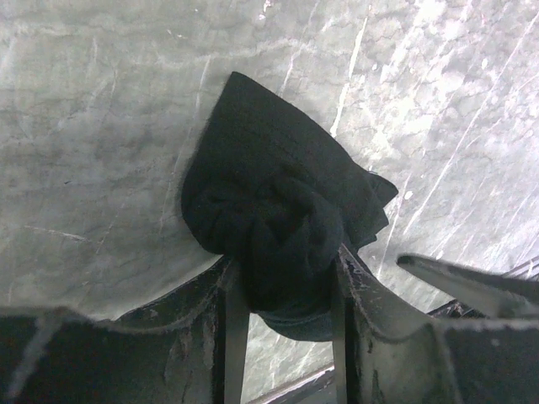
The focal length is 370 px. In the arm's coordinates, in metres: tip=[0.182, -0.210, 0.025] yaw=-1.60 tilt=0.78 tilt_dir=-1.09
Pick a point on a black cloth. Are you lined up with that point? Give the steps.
Black cloth: pixel (282, 199)
Spot straight below the gripper: (262, 224)
Gap right in the picture ≈ -0.005 m, after correcting for the viewing angle (in raw pixels, the point is right of the landing spot)
Gap up in the picture ≈ 0.025 m
Picture right, in the arm's axes = (cos(yaw), sin(yaw)) = (cos(-1.60), sin(-1.60)) = (-0.029, -1.000)
Picture up, in the arm's axes = (-sin(yaw), cos(yaw)) = (1.000, -0.029)
Move = gap right × picture right + gap up × picture up = -0.005 × (-0.029, -1.000) + 0.025 × (1.000, -0.029) = (0.025, 0.004) m
New position = tip + move = (0.182, -0.210) + (0.025, 0.004) = (0.207, -0.206) m
Length of the move = √(0.025² + 0.004²) = 0.025 m
Lined up (within 0.02 m)? 0.025 ≥ 0.02, so no
